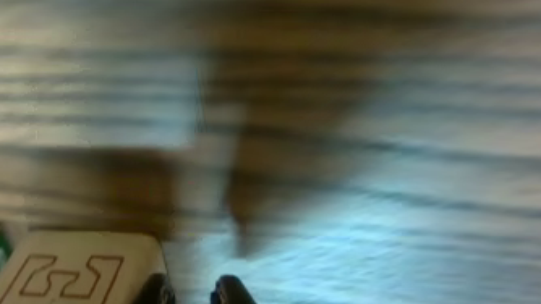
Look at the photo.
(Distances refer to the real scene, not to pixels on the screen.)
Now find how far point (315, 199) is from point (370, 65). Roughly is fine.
3cm
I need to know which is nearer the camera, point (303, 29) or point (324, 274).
point (303, 29)
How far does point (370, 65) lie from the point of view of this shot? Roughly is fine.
8cm
